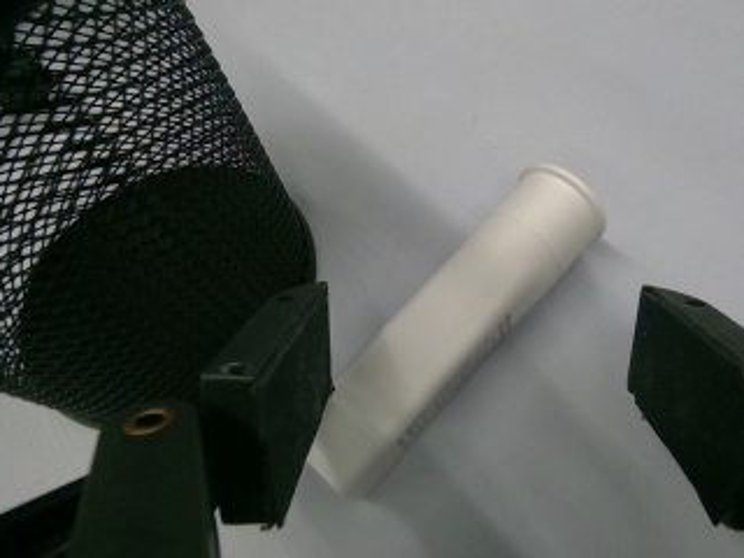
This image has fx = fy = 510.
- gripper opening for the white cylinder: 0.02 m
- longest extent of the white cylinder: 0.09 m
